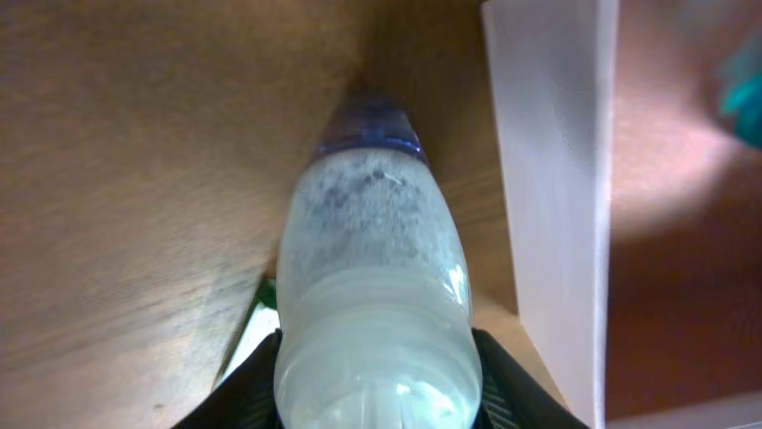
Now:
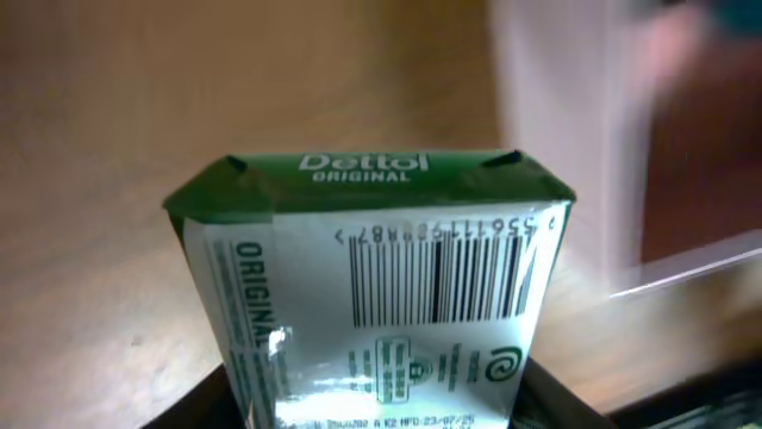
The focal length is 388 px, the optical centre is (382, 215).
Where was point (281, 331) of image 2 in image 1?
moved
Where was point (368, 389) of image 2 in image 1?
out of view
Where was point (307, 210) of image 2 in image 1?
out of view
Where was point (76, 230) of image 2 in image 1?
[100, 326]
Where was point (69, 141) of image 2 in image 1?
[90, 259]
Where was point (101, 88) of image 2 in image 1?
[114, 218]
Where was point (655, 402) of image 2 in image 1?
out of view
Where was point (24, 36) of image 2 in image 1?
[50, 181]
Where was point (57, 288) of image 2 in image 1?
[88, 369]
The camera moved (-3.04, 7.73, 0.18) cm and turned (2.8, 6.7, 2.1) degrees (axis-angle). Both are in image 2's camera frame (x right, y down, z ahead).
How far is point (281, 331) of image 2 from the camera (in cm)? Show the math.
Same point in image 1: it moved, so can't triangulate
Depth by eye ~ 5.8 cm
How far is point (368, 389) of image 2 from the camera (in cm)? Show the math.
Same point in image 1: out of view, so can't triangulate
Depth by eye ~ 6.5 cm
